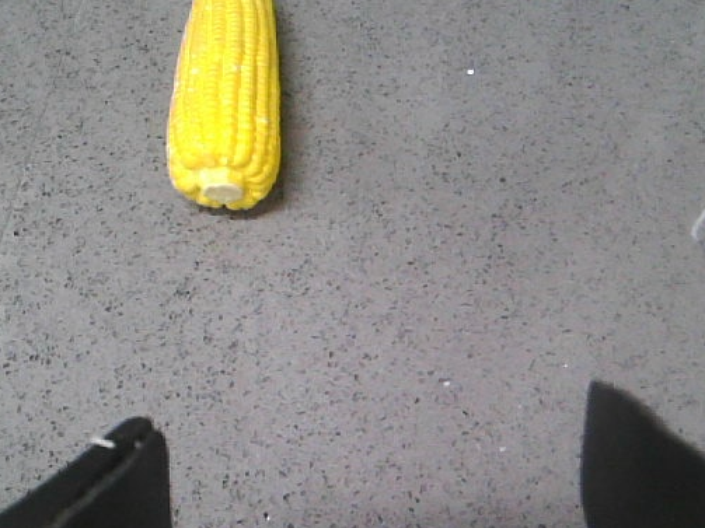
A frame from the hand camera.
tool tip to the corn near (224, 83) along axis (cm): 22.9
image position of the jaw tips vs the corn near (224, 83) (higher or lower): lower
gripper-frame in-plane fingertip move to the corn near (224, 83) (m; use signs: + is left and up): [+0.070, +0.041]
